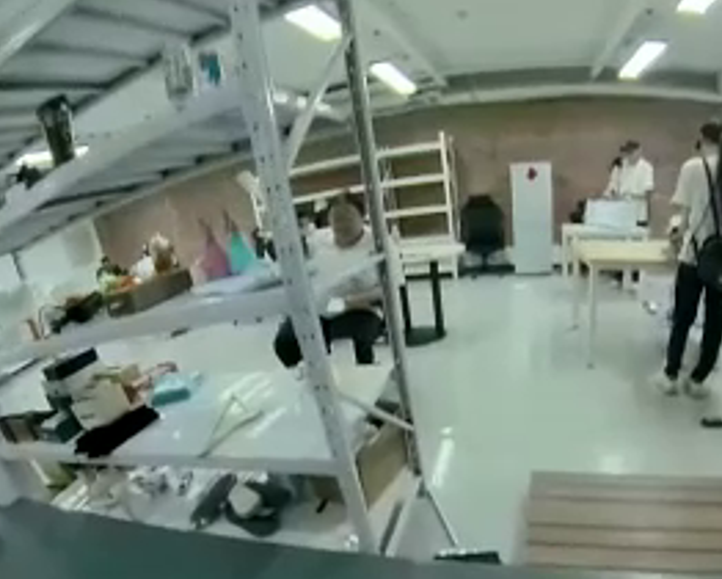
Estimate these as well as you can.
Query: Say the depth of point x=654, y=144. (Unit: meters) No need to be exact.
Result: I'd estimate 5.12 meters.
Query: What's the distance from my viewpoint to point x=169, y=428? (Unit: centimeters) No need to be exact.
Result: 139 centimeters, roughly.
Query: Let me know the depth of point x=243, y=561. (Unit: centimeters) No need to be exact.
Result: It's roughly 104 centimeters from the lens.
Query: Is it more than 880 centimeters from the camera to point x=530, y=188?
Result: No
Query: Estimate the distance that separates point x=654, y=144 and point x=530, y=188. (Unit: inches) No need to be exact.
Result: The distance is about 72 inches.
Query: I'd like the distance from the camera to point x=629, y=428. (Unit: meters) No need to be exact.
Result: Point x=629, y=428 sits about 1.82 meters away.
